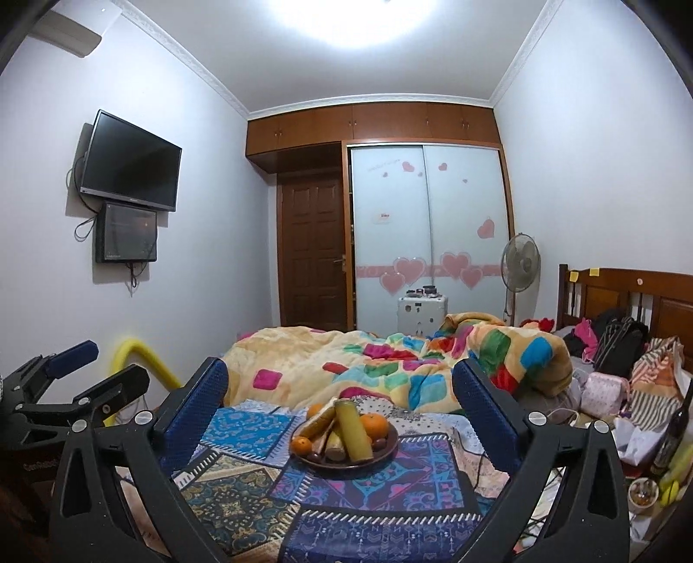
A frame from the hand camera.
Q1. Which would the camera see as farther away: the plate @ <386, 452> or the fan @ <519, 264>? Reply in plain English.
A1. I'd go with the fan.

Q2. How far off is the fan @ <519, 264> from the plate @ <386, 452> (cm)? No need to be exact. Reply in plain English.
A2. 177 cm

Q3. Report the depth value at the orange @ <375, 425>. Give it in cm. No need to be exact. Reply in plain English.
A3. Somewhere near 43 cm.

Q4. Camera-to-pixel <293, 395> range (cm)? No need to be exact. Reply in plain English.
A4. Close to 75 cm.

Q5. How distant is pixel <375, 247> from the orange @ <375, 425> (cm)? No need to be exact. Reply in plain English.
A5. Looks like 200 cm.

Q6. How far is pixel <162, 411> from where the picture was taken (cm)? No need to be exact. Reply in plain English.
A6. It's 7 cm away.

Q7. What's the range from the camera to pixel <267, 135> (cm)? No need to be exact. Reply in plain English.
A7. The camera is 235 cm from pixel <267, 135>.

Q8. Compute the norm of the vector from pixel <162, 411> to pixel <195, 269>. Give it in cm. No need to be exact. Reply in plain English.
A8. ~195 cm

